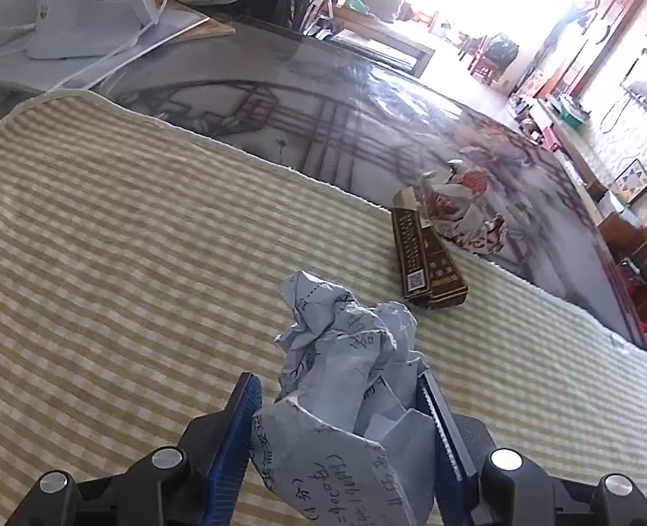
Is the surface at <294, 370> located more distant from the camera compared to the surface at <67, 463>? No.
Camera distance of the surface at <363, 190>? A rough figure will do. Roughly 34 centimeters.
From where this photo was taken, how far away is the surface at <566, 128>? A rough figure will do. Roughly 295 centimeters.
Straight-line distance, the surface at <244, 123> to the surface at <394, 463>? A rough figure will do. Roughly 33 centimeters.
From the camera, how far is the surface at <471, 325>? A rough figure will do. Roughly 27 centimeters.
